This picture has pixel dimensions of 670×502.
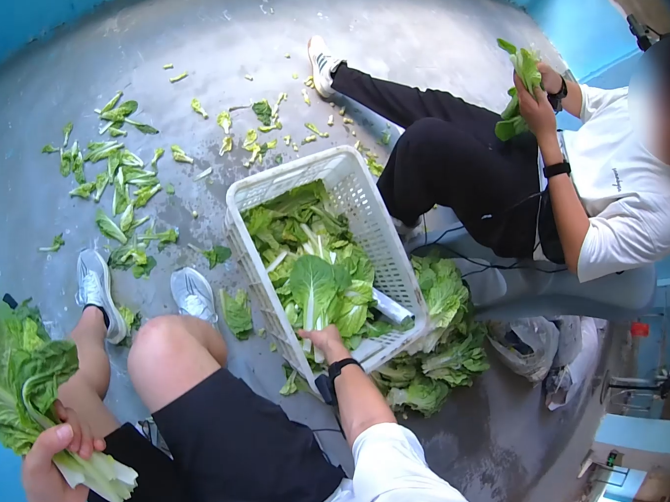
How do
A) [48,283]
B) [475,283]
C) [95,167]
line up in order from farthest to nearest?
1. [475,283]
2. [95,167]
3. [48,283]

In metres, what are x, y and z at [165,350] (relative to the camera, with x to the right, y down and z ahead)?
(-0.201, 0.122, 0.311)

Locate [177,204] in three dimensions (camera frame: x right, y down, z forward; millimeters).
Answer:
(-475, -146, 828)

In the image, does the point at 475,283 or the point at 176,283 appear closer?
the point at 176,283

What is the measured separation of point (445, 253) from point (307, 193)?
1.558 feet

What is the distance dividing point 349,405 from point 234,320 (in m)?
0.523

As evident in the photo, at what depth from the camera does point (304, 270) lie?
80.8 cm

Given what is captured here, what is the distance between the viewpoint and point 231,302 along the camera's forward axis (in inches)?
33.48

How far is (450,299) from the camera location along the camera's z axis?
30.57 inches

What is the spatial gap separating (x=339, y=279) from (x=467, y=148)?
0.467m

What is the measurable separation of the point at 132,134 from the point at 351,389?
3.226 ft

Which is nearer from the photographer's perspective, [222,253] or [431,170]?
[431,170]

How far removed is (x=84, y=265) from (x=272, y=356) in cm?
62.6

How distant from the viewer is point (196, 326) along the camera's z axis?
0.421 metres

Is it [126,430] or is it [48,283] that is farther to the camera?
[48,283]

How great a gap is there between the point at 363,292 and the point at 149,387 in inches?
25.12

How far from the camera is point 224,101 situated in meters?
0.924

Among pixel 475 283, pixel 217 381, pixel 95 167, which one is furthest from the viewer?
pixel 475 283

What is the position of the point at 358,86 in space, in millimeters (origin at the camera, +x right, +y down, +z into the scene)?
(103, -573, 955)

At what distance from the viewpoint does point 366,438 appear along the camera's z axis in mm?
349

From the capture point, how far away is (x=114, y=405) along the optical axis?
0.664m

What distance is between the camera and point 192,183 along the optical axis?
856 millimetres

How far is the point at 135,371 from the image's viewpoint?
29.7cm
